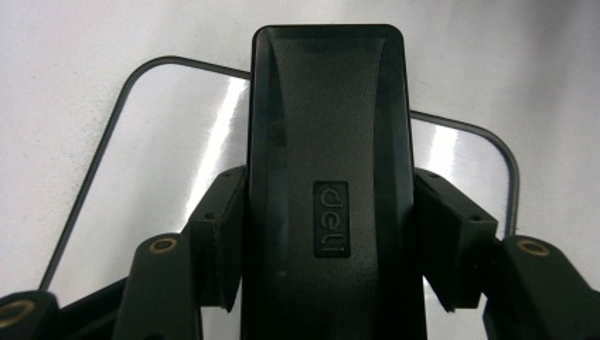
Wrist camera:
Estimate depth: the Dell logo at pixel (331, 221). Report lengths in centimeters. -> 7.9 centimeters
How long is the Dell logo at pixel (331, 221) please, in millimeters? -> 19 millimeters
